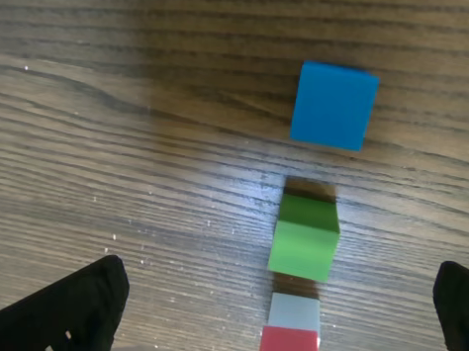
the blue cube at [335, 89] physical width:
2.6 cm
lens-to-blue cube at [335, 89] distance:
10.9 cm
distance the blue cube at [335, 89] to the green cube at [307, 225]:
5.4 cm
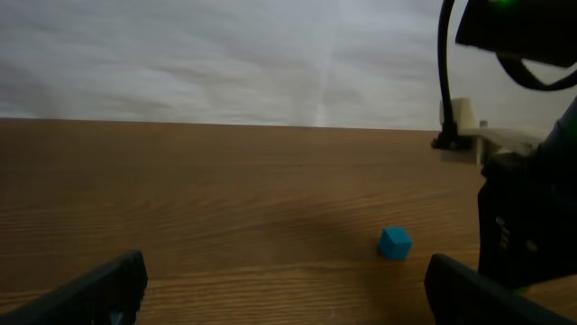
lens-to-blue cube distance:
34.2 cm
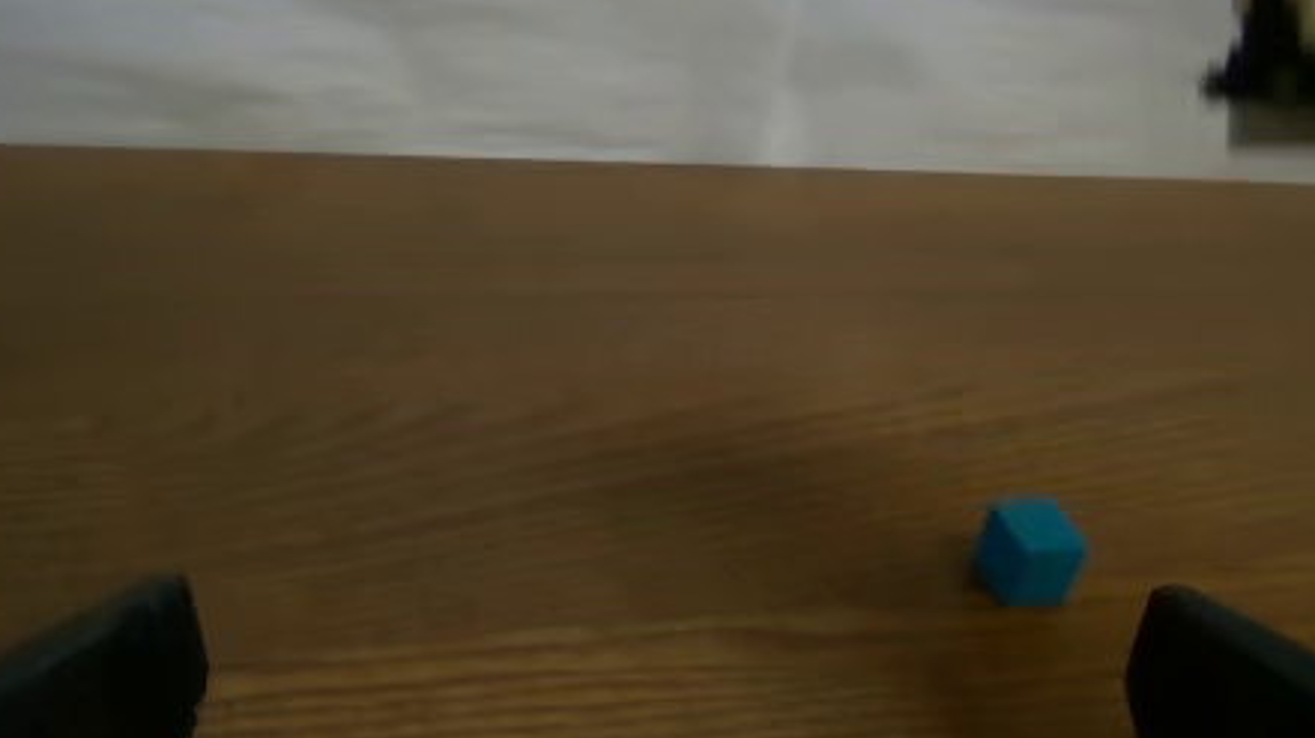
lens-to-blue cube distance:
34.2 cm
